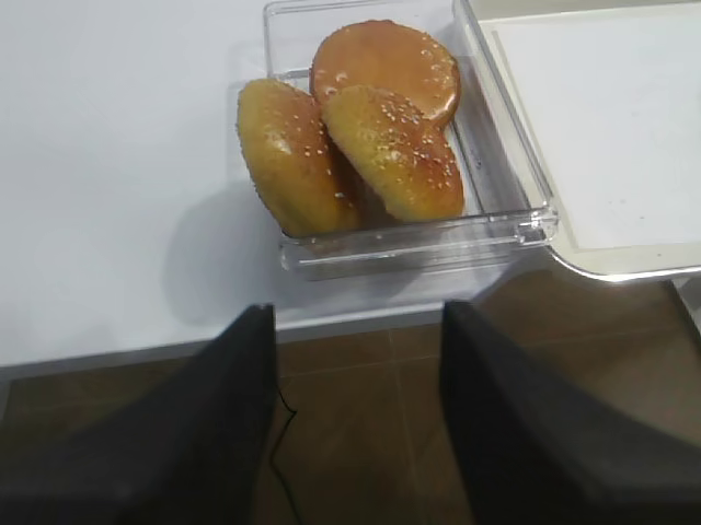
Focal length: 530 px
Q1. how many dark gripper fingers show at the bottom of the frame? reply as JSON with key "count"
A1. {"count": 2}

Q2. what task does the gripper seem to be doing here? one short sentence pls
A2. It seems to be picking or placing burger buns at a clear bin.

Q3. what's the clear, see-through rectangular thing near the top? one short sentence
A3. It's a transparent plastic bin or tray.

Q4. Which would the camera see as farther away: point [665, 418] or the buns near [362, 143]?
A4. point [665, 418]

